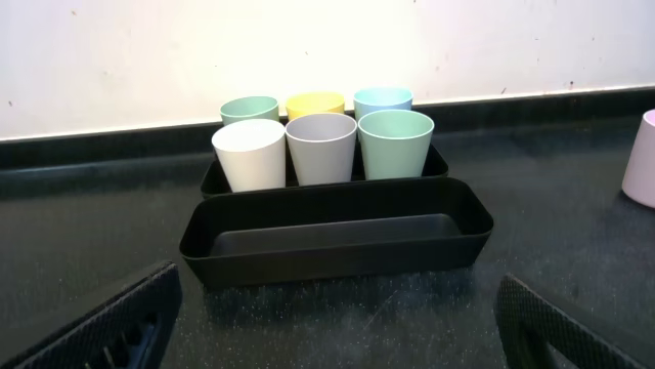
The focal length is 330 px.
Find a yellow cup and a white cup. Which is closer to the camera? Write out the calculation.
Yellow cup: at (305, 104), depth: about 40.9 cm
White cup: at (256, 168), depth: about 32.9 cm
Depths: 32.9 < 40.9
Closer: white cup
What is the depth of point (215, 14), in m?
0.414
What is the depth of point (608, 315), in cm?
24.1
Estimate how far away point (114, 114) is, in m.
0.473
